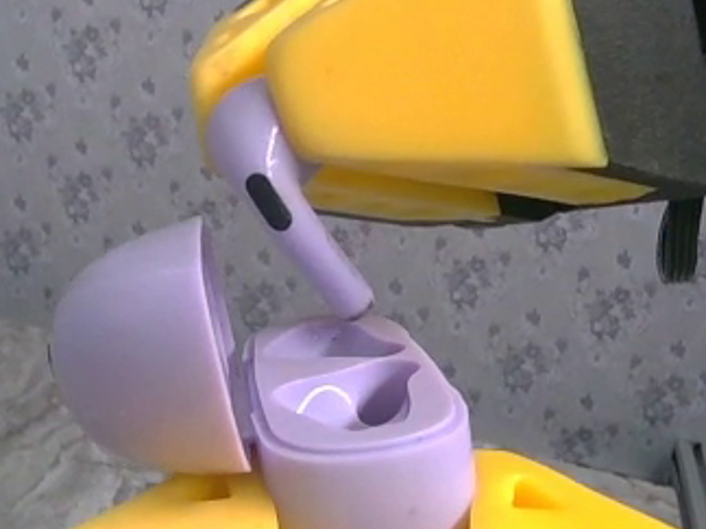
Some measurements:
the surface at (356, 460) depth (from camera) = 75 mm.
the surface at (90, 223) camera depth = 765 mm.
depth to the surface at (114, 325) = 78 mm.
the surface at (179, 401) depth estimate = 76 mm.
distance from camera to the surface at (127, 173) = 738 mm.
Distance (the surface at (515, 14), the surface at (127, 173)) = 676 mm.
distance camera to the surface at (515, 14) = 99 mm.
